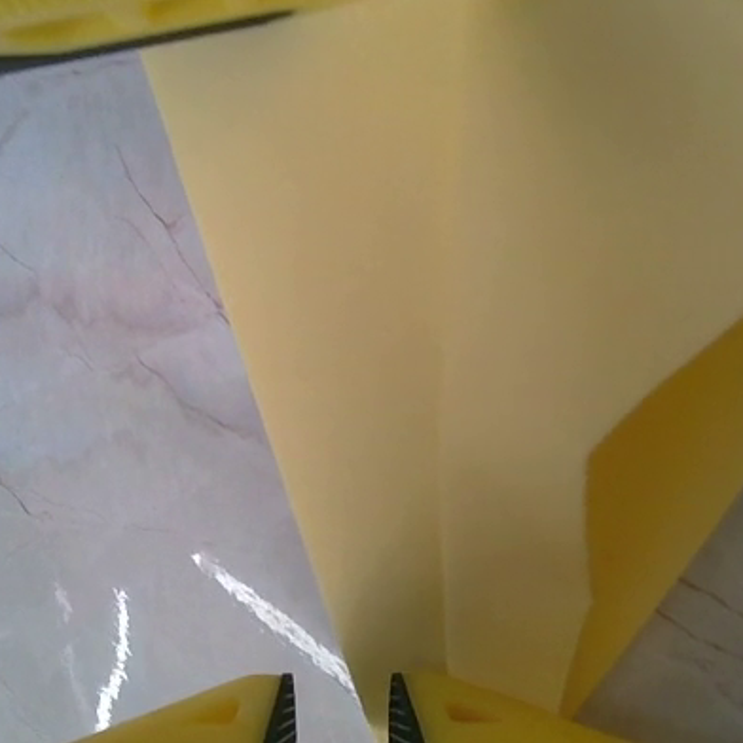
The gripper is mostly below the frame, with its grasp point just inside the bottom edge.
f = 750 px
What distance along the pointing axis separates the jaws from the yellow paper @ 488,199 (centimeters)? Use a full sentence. To be level with the yellow paper @ 488,199, the gripper must still advance 1.0cm.
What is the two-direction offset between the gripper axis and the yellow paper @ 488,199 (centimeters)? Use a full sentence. Aligning the claw with the yellow paper @ 488,199 in the end effector's frame takes 1.4cm to the right and 6.0cm up.
